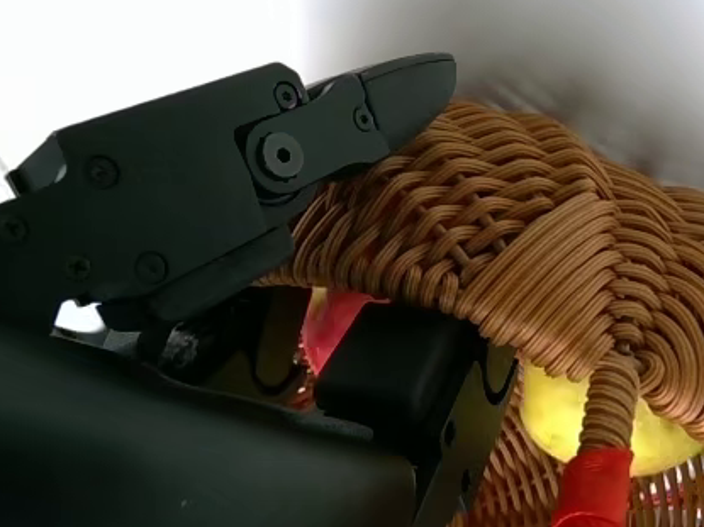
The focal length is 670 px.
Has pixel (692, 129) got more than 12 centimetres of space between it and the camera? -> yep
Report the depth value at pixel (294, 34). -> 21.2 centimetres
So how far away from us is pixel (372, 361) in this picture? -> 10.7 centimetres
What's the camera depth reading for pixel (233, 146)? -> 8.5 centimetres
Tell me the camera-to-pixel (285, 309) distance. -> 13.2 centimetres
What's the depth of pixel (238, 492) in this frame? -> 6.8 centimetres
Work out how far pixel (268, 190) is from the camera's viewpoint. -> 8.7 centimetres
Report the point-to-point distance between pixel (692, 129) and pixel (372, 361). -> 12.6 centimetres
